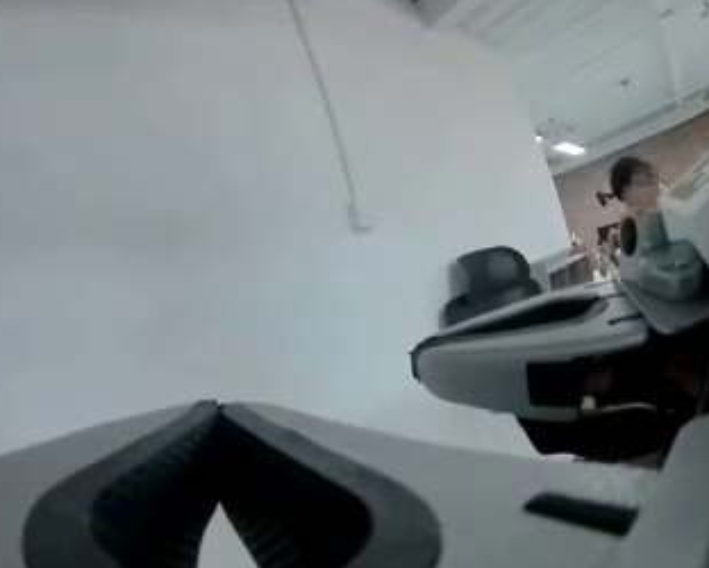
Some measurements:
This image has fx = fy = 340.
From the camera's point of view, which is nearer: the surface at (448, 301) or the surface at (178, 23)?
Measured from the camera, the closer of the surface at (448, 301) and the surface at (178, 23) is the surface at (178, 23).
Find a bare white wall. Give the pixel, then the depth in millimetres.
(62, 232), 556 millimeters
